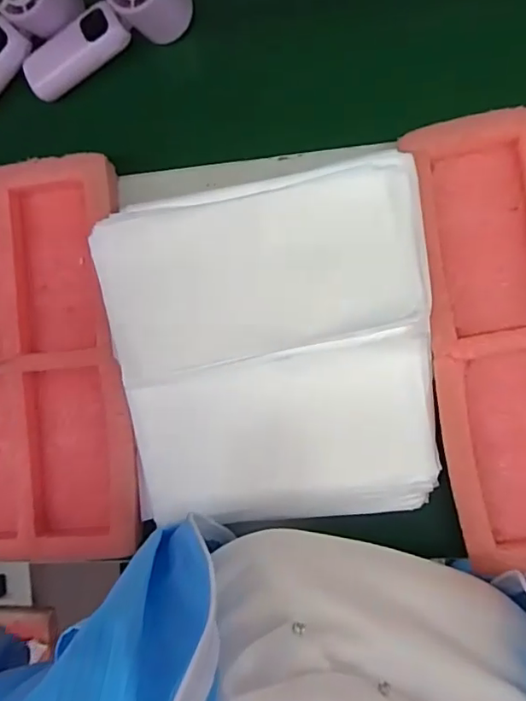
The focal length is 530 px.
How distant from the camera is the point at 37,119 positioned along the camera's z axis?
1.884ft

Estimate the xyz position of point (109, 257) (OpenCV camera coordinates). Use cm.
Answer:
(-11.9, -7.2, 41.4)

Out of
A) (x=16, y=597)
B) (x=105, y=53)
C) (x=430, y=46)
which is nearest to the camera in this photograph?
(x=105, y=53)

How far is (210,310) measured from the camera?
0.414m

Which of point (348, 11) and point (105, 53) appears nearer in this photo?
point (105, 53)

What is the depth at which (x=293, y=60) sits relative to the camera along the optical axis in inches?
29.84

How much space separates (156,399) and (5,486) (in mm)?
171

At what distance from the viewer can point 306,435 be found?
422 millimetres

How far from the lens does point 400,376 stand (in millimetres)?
402

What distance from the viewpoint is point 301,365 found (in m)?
0.415

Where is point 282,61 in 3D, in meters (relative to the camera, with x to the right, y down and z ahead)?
(0.028, -0.417, 0.760)

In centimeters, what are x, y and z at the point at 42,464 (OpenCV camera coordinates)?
(-19.1, 9.9, 46.6)

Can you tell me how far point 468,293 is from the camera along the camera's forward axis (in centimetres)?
40.1

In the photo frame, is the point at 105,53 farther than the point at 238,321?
Yes

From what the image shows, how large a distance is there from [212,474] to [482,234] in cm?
28.1

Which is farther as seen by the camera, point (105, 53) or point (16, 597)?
point (16, 597)

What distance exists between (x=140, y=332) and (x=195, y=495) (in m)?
0.137

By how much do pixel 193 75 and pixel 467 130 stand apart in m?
0.414

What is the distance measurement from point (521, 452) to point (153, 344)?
295 millimetres

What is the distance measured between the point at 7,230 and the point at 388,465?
0.375 m

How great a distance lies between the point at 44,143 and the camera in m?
0.596

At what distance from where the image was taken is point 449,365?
391 mm

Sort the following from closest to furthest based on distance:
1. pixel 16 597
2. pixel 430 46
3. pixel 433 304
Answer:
pixel 433 304 → pixel 430 46 → pixel 16 597
